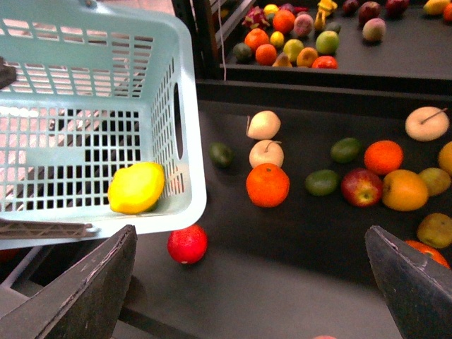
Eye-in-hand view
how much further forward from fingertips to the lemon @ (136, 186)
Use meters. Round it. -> approx. 0.27 meters
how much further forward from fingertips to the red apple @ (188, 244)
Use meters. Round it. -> approx. 0.29 meters
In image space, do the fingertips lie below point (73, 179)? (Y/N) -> Y
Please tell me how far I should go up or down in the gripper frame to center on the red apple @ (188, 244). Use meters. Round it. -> 0.29 meters down
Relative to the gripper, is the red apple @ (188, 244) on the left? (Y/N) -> Y
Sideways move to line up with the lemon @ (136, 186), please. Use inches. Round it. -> 5 inches to the left
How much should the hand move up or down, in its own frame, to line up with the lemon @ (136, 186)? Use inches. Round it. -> 6 inches down
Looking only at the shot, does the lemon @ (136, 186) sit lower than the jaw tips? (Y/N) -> N
